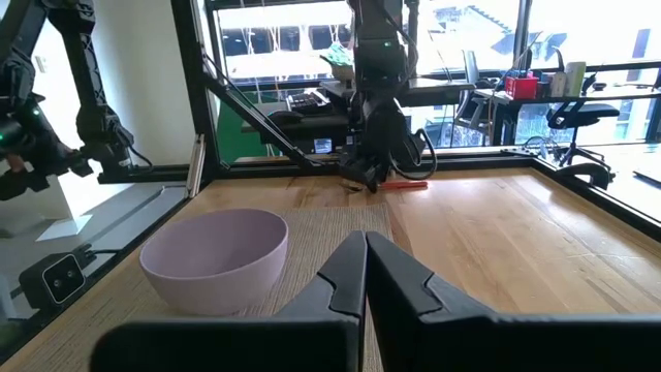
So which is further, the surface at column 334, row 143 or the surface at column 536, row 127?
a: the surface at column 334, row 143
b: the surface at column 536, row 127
b
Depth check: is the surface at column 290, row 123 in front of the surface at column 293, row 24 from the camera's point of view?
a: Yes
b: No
a
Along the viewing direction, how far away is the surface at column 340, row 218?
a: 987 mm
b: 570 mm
b
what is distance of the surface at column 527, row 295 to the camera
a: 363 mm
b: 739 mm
a
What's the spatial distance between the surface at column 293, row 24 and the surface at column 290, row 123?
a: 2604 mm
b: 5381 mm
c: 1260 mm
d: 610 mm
a
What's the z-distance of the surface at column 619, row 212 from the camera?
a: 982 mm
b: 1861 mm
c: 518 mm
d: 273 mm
c
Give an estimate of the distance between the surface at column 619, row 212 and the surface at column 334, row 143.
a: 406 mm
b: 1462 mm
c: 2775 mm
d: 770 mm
d
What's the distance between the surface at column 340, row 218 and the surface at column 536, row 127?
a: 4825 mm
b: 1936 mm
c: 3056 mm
c
